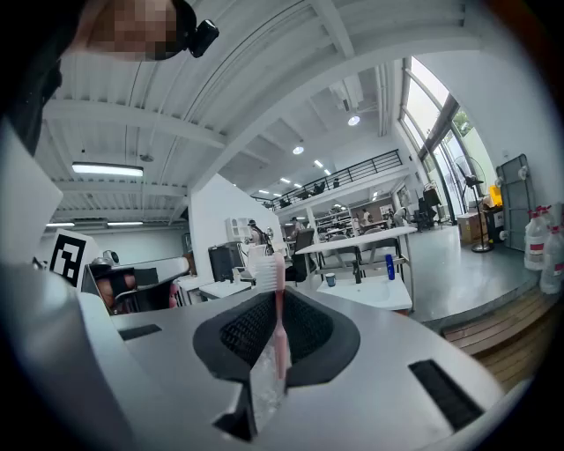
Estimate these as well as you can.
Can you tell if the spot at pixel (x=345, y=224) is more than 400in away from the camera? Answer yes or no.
No

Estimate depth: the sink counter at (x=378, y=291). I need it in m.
0.652m, roughly.

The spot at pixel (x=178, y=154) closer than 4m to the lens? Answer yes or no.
Yes

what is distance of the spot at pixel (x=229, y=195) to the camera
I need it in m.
Approximately 4.154m.

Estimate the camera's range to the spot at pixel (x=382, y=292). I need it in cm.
Close to 61.6cm.

